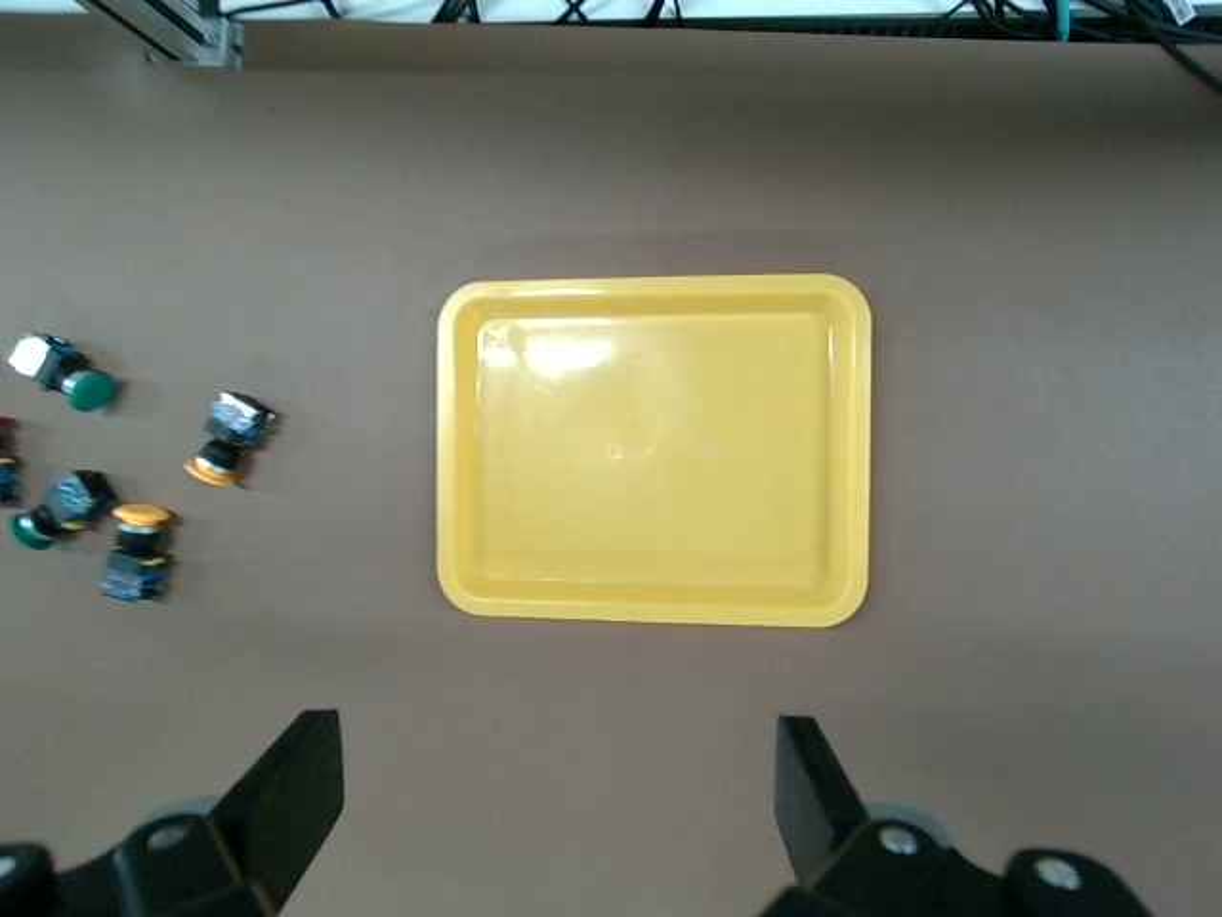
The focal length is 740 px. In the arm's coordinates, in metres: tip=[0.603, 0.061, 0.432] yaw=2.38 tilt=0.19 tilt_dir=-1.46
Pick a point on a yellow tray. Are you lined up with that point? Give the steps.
Yellow tray: at (655, 438)
Spot straight below the gripper: (679, 539)
Error right in the picture ≈ -0.017 m
Error up in the picture ≈ 0.082 m
Picture right, in the arm's axes = (cos(yaw), sin(yaw)) = (cos(2.38), sin(2.38)) = (-0.724, 0.690)
Picture up, in the arm's axes = (-sin(yaw), cos(yaw)) = (-0.690, -0.724)
Move = error right × picture right + error up × picture up = -0.017 × (-0.724, 0.690) + 0.082 × (-0.690, -0.724) = (-0.044, -0.071) m
New position = tip + move = (0.603, 0.061) + (-0.044, -0.071) = (0.559, -0.010) m
Length of the move = √((-0.044)² + (-0.071)²) = 0.084 m
Lined up (within 0.02 m)? 0.084 ≥ 0.02, so no
